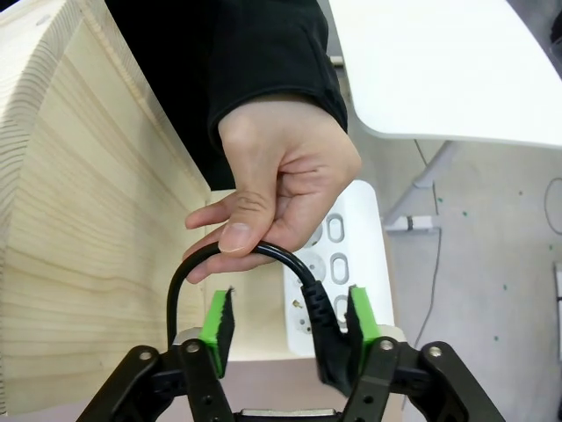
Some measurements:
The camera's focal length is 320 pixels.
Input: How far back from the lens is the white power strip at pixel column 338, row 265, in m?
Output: Approximately 0.304 m
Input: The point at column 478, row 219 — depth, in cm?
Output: Approximately 133.9 cm
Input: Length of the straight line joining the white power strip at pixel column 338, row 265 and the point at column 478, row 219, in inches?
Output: Approximately 54.0 in
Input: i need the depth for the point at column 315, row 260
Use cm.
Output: Approximately 30.7 cm
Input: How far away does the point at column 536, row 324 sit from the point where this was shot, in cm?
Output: Approximately 115.4 cm
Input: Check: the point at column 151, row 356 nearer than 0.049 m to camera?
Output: No
